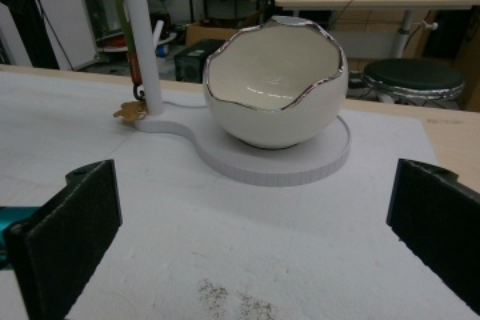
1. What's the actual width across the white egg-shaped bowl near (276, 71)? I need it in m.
0.126
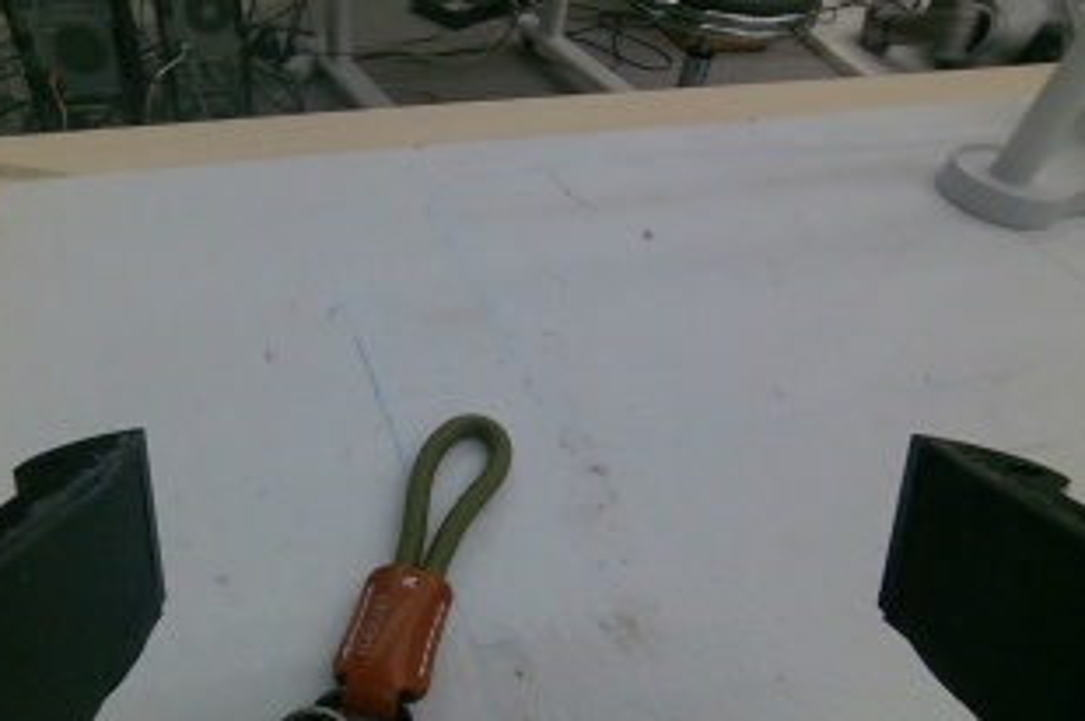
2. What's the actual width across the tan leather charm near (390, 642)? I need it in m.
0.022
